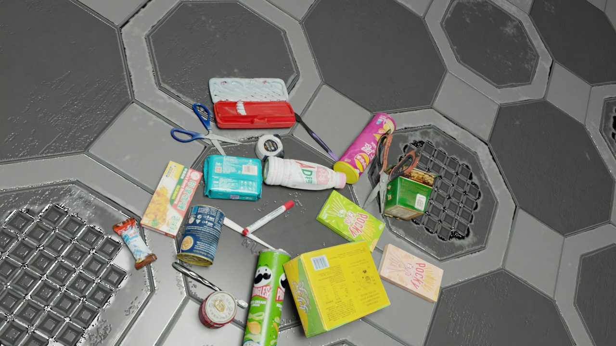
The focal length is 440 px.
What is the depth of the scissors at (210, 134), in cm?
105.1
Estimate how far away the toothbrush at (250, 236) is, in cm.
98.5
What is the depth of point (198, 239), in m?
0.885
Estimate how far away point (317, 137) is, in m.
1.136
